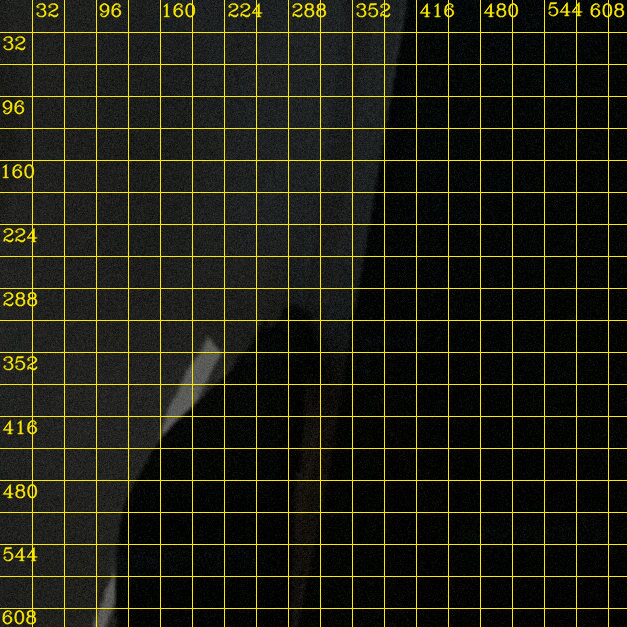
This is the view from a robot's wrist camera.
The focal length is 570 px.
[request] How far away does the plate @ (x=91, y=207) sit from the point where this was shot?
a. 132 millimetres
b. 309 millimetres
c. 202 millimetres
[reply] a
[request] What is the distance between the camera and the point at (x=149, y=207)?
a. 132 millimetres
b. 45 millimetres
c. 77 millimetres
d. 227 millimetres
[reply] a
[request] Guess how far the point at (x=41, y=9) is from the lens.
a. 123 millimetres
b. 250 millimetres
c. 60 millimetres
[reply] a
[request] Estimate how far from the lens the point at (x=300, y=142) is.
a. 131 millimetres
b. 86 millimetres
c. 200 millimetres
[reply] a
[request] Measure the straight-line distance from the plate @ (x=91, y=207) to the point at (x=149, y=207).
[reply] 14 millimetres
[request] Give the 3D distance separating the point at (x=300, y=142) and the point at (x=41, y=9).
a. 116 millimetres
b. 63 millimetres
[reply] b
